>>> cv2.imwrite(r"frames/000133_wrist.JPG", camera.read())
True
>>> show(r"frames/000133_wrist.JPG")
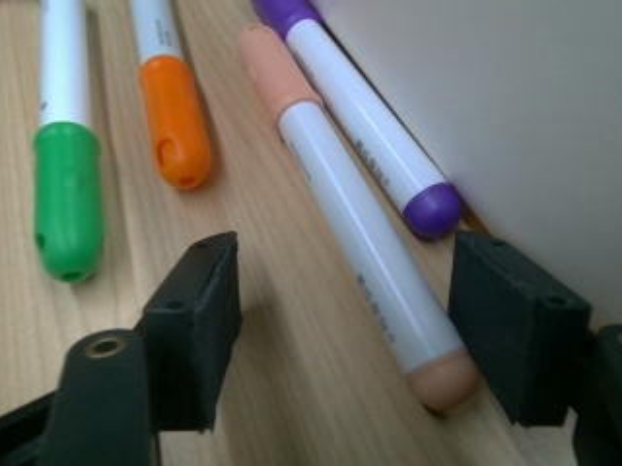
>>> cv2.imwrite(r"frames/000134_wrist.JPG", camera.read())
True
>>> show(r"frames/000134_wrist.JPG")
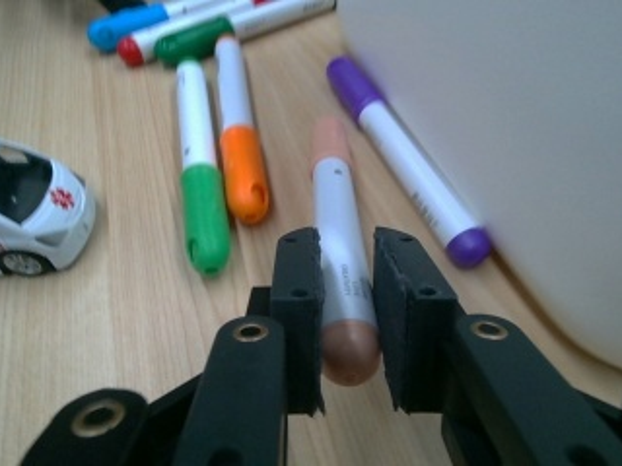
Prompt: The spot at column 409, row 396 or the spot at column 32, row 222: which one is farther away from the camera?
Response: The spot at column 32, row 222

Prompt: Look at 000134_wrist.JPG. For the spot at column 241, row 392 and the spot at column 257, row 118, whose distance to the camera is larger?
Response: The spot at column 257, row 118

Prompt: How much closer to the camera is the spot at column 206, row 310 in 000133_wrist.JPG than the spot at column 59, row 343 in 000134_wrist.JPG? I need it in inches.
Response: 3 inches

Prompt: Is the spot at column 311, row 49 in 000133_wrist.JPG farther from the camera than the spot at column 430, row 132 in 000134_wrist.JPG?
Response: No

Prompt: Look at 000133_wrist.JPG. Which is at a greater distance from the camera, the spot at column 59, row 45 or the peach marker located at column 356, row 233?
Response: The spot at column 59, row 45

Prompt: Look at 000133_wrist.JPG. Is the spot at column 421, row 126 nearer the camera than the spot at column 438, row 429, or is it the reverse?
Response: The spot at column 438, row 429

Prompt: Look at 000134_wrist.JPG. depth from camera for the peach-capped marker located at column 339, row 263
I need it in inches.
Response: 4 inches

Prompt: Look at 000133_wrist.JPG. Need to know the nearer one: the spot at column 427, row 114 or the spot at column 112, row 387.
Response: The spot at column 112, row 387

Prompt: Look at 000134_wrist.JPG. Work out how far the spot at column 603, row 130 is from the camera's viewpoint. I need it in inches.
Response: 4 inches

